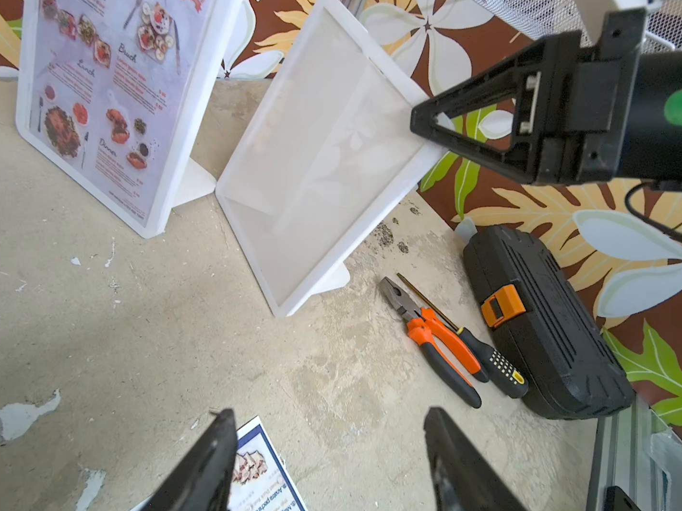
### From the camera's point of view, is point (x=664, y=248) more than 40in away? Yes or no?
no

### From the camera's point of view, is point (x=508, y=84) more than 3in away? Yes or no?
yes

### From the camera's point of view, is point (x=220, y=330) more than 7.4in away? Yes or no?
yes

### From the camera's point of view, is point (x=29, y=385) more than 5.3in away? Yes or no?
yes

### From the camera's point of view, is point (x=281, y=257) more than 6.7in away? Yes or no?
yes

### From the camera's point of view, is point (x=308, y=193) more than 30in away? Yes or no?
no

